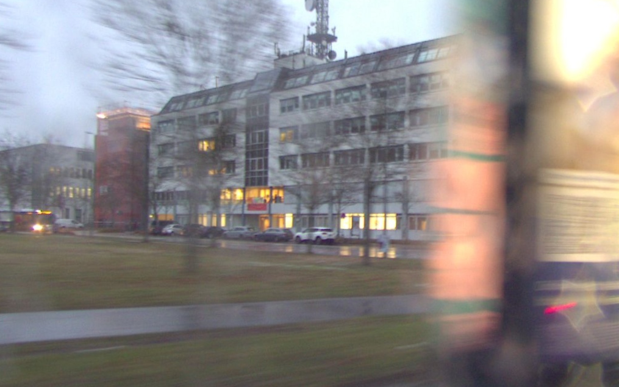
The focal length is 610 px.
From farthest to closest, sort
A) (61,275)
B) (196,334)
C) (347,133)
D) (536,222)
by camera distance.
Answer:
(347,133) > (61,275) > (196,334) > (536,222)

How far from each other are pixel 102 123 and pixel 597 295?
12882 millimetres

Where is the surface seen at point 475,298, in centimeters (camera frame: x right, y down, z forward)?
(116, 70, 413)

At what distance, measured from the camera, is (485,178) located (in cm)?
412

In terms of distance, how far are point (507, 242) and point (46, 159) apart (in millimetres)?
60639

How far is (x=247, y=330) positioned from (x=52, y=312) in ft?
10.0

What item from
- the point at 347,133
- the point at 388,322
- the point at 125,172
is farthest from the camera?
the point at 125,172

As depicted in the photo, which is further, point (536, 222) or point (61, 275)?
point (61, 275)

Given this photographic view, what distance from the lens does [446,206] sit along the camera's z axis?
408cm

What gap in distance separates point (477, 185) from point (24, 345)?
4891mm

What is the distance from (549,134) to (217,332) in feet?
15.6

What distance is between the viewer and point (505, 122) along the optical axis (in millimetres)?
4018

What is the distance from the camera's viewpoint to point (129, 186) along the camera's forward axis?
4410cm

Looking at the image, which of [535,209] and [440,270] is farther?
[440,270]

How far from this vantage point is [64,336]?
696 centimetres

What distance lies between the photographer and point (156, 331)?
7204mm

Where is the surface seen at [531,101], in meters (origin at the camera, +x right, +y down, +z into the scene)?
(1.45, -0.57, 3.93)

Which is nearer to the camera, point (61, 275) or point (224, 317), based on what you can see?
point (224, 317)

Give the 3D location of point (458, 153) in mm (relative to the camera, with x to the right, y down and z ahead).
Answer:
(1074, -277, 4326)

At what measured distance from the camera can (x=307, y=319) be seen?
329 inches

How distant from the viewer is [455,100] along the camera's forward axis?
438 centimetres

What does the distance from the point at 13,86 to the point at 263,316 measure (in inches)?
325

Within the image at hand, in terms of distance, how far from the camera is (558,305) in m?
3.81
